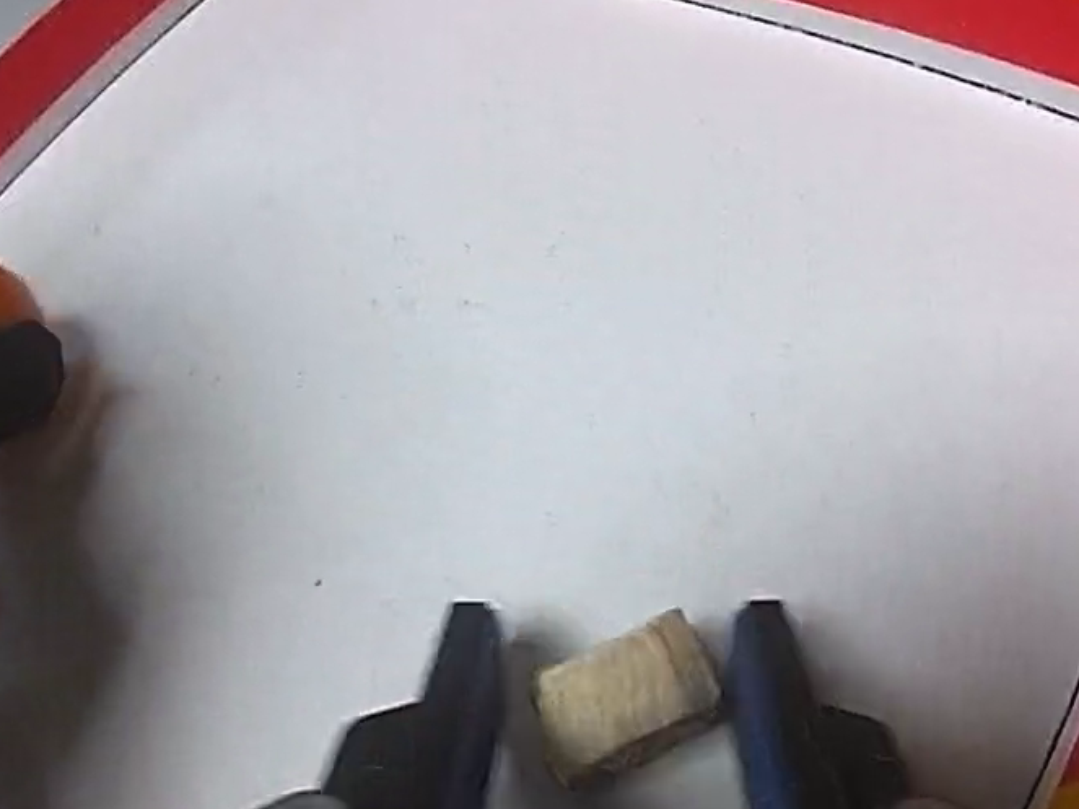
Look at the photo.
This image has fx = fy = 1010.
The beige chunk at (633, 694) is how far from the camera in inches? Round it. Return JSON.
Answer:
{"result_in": 4}
